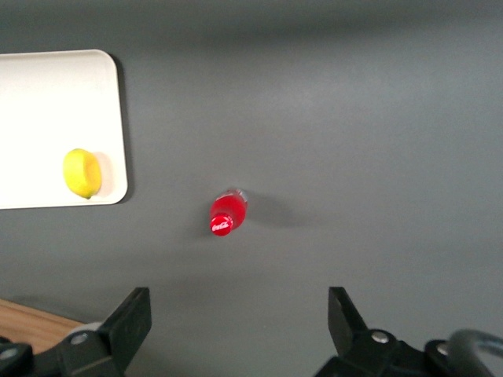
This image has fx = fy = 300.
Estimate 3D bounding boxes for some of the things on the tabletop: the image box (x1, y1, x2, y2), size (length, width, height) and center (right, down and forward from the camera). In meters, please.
- red coca-cola bottle: [210, 188, 248, 236]; [0.047, 0.044, 0.155]; [-0.031, 0.029, 0.470] m

